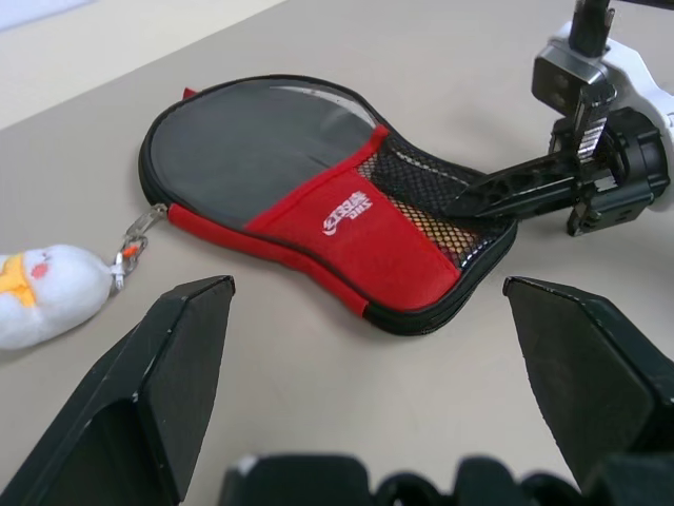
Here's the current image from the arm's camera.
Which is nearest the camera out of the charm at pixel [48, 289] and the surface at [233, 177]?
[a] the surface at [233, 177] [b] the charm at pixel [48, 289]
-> b
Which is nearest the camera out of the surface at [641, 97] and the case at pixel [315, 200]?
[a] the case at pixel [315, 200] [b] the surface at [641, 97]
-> b
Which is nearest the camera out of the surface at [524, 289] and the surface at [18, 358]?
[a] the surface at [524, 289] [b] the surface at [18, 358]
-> a
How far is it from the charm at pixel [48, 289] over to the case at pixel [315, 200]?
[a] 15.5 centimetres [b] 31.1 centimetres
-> a
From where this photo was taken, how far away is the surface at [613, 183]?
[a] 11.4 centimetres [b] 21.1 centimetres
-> b
